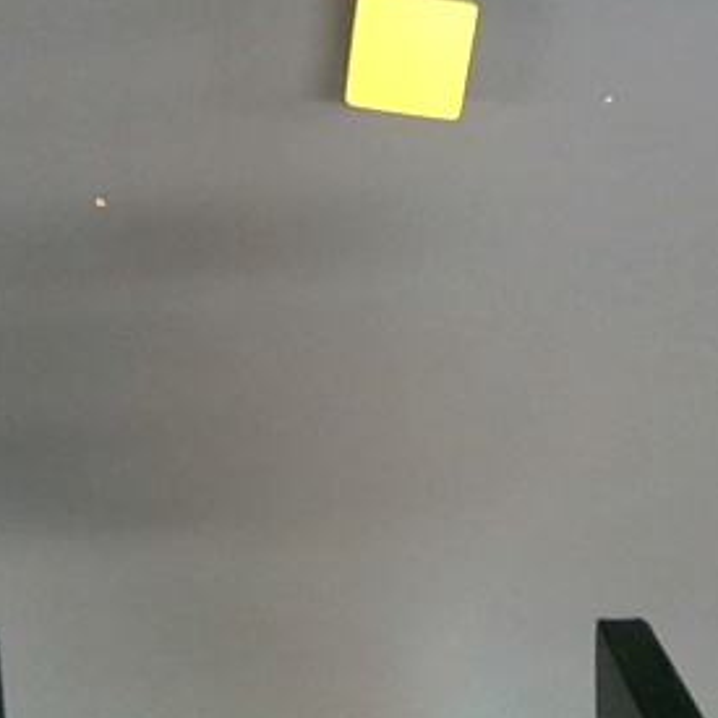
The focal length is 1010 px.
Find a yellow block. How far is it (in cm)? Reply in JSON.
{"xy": [416, 32], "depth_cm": 42.3}
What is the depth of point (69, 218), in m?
0.490
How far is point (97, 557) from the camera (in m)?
0.567
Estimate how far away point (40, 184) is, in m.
0.484
